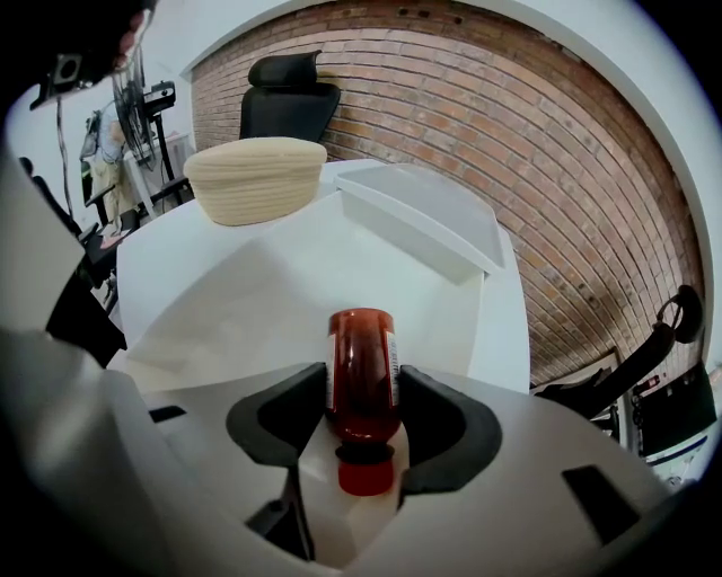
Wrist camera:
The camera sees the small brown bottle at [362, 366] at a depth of 8.9 cm.
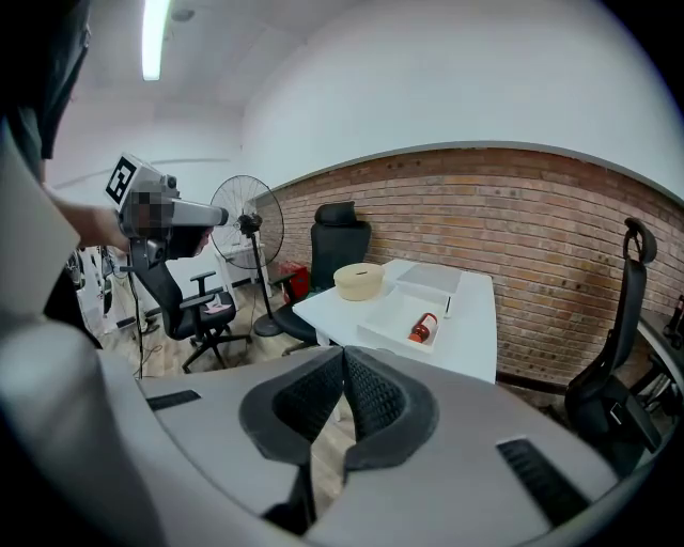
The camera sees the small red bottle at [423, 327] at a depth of 35.0 cm.
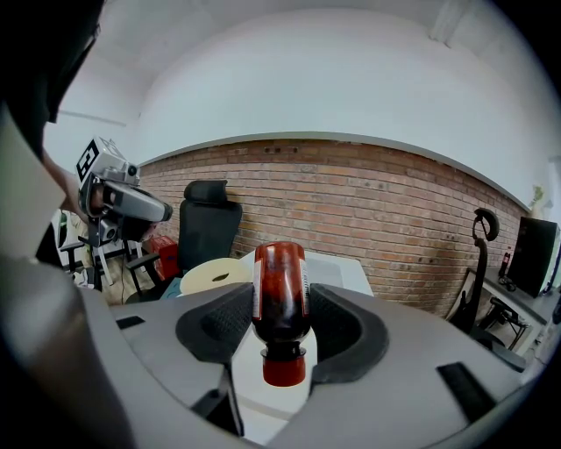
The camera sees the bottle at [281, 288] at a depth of 9.3 cm.
